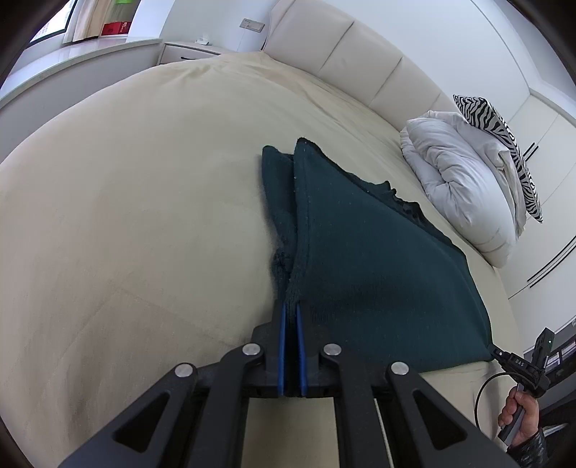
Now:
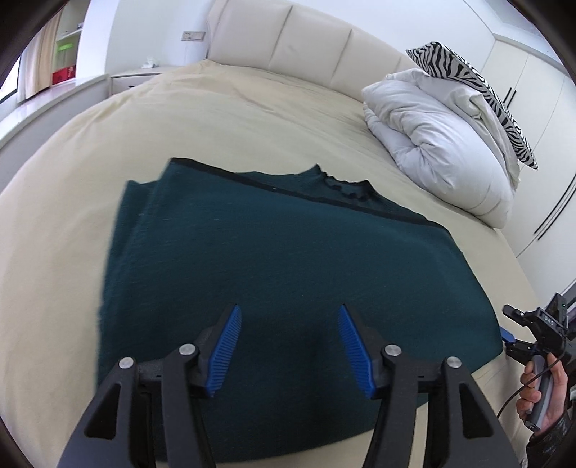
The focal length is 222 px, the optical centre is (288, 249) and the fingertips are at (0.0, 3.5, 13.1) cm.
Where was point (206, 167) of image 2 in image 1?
[325, 157]
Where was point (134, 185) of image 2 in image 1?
[276, 151]
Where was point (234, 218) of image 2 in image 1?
[356, 205]
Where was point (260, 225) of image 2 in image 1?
[370, 216]
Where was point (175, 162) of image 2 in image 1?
[307, 143]
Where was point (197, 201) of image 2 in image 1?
[330, 183]
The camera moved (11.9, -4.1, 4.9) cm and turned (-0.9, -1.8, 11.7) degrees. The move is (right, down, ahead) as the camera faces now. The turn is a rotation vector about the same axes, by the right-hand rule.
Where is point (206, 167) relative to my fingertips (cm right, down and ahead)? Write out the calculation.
In image 1: (325, 157)
Lens distortion: too large to triangulate
Depth ≈ 21.7 cm
Right of the camera ≈ -8.9 cm
Down from the camera ≈ -8.8 cm
Offset = (right, down, depth) - fingertips = (-8.9, -8.8, 21.7) - (0.0, 3.5, 13.1) = (-8.9, -12.3, 8.6) cm
Between the fingers? no
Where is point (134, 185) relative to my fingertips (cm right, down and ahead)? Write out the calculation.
In image 1: (276, 151)
Lens distortion: too large to triangulate
Depth ≈ 17.1 cm
Right of the camera ≈ -14.9 cm
Down from the camera ≈ -6.2 cm
Offset = (right, down, depth) - fingertips = (-14.9, -6.2, 17.1) - (0.0, 3.5, 13.1) = (-14.9, -9.7, 4.0) cm
Between the fingers? no
